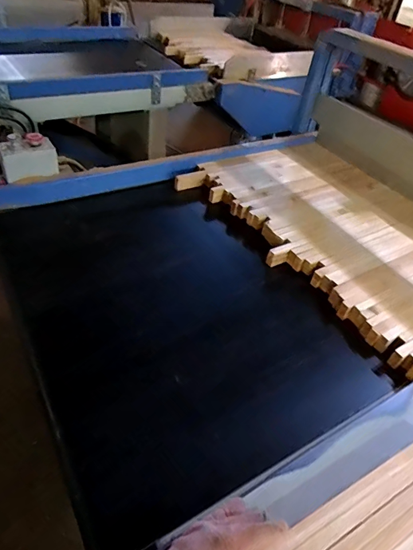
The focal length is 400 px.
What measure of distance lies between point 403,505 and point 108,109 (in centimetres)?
164.8

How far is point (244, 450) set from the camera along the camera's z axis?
2.043 ft

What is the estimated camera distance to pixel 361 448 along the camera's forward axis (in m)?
0.634

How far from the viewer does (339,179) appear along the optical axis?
1228 millimetres

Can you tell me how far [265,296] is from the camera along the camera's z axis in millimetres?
853

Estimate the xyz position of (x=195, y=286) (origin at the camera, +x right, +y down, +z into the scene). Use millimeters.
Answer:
(-24, 23, 819)

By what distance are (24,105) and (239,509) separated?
1.476 m

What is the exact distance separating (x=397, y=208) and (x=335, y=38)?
56.0 cm

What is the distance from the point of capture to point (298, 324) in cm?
81.8

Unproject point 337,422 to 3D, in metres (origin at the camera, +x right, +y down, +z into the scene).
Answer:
(0.215, 0.240, 0.670)

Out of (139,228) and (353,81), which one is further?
(353,81)

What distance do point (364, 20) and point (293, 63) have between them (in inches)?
21.18

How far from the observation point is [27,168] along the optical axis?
952 millimetres

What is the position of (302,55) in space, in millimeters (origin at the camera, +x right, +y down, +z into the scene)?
(508, -1159, 2061)

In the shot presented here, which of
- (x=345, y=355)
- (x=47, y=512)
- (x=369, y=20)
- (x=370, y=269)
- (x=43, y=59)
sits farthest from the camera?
(x=369, y=20)

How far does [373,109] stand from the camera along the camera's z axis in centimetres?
230.1

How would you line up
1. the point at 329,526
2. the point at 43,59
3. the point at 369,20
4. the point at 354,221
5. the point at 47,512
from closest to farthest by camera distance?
the point at 329,526 < the point at 354,221 < the point at 47,512 < the point at 43,59 < the point at 369,20

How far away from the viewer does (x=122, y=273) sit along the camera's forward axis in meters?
0.814

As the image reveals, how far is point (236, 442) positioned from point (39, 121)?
1456 millimetres

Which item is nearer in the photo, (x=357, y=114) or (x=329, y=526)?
(x=329, y=526)

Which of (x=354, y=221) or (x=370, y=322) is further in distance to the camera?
(x=354, y=221)

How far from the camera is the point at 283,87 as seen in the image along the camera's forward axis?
2.105 meters

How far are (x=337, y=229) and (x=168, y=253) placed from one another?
1.460 feet
